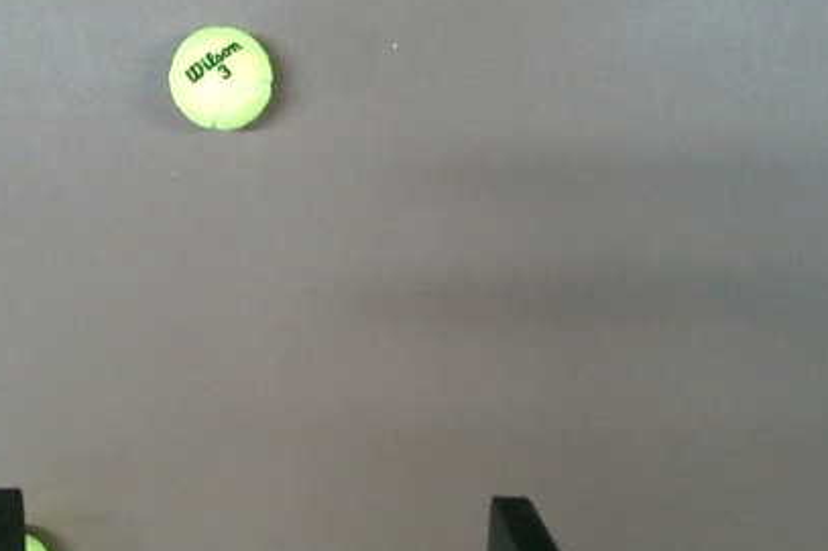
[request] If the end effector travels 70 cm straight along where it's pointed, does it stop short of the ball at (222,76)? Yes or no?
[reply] No
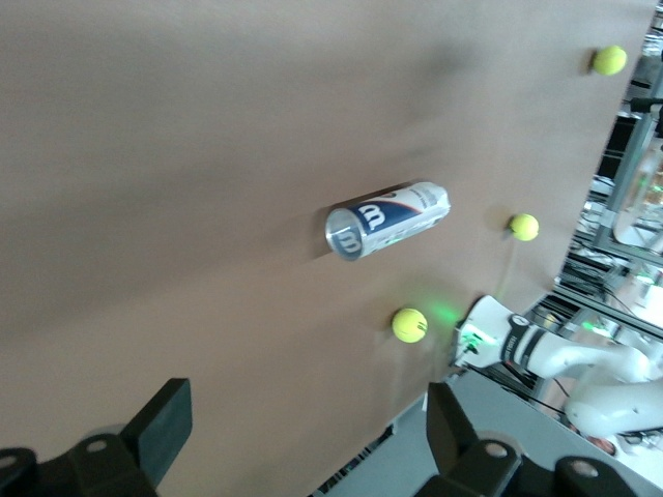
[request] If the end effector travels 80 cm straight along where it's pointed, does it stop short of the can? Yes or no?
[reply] No
